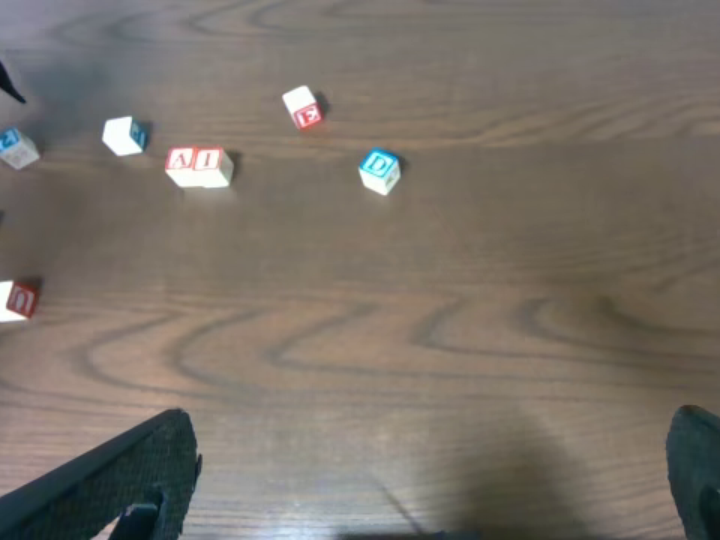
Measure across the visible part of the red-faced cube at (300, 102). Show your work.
True span ≈ 4.1 cm
Edges: (294, 89), (311, 124)
Span in the image = √((311 − 294)² + (124 − 89)²) = 39 px
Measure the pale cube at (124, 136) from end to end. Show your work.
True span ≈ 4.2 cm
Edges: (124, 117), (124, 155)
Span in the image = 155 − 117 = 38 px
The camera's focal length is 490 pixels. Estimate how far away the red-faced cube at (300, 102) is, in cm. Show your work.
Depth = focal length × true span ÷ span in the image = 490 × 4.1 ÷ 39 = 51.5 cm
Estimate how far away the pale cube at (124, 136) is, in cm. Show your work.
Depth = focal length × true span ÷ span in the image = 490 × 4.2 ÷ 38 = 54.2 cm
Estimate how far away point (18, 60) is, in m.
0.65
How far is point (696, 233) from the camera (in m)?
0.47
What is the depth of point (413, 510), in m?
0.39
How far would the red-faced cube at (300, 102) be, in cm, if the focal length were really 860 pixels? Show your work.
Depth = focal length × true span ÷ span in the image = 860 × 4.1 ÷ 39 = 90.4 cm
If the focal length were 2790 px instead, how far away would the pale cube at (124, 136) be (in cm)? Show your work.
Depth = focal length × true span ÷ span in the image = 2790 × 4.2 ÷ 38 = 308.4 cm
